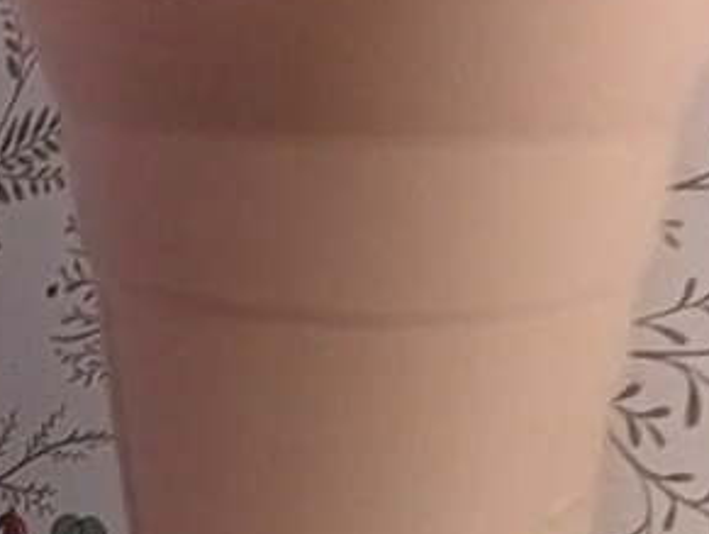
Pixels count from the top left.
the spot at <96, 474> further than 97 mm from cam Yep.
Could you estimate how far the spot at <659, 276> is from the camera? 20.4 cm.
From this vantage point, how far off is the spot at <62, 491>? 22.9 cm.
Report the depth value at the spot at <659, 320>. 20.3 cm.
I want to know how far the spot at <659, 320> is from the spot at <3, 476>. 19.5 cm.
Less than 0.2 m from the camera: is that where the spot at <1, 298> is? Nope.
